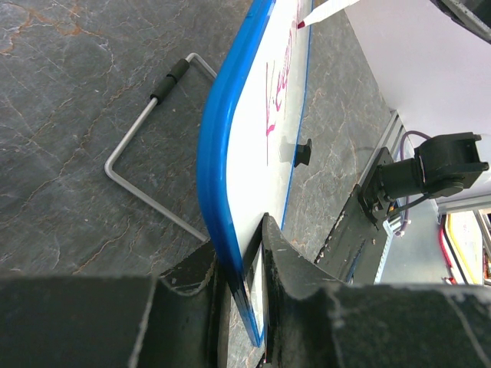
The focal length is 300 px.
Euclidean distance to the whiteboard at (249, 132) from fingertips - 7.5 centimetres.
